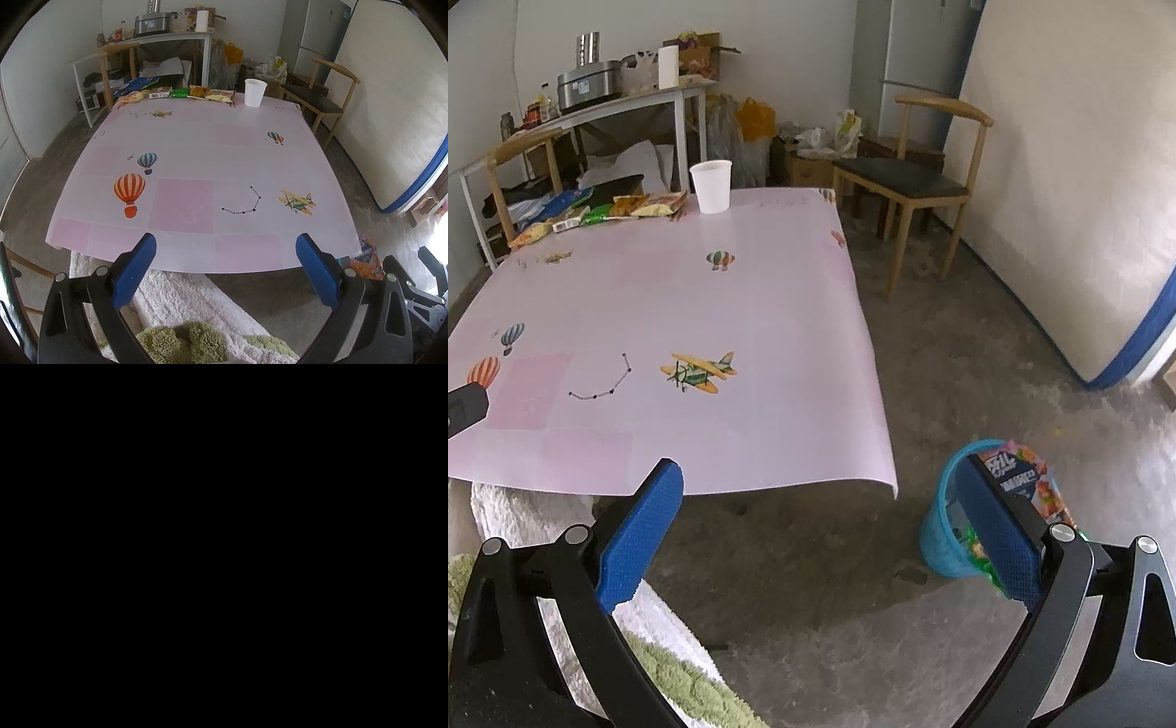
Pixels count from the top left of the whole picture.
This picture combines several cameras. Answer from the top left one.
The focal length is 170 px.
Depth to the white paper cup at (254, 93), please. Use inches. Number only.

18.1

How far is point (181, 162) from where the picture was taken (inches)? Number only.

12.2

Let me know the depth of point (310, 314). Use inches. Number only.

19.4

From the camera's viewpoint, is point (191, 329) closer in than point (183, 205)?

Yes

